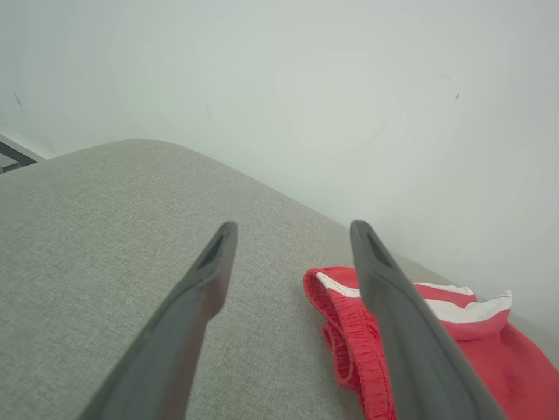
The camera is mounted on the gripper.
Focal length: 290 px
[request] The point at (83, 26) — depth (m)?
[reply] I'd say 0.576 m.
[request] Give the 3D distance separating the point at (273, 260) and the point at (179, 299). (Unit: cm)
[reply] I get 21.7 cm.
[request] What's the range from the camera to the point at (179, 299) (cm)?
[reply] Roughly 7.3 cm from the viewpoint.
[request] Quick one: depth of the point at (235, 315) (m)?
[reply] I'd say 0.217 m.
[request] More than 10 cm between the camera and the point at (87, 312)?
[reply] Yes
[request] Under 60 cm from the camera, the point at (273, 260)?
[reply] Yes
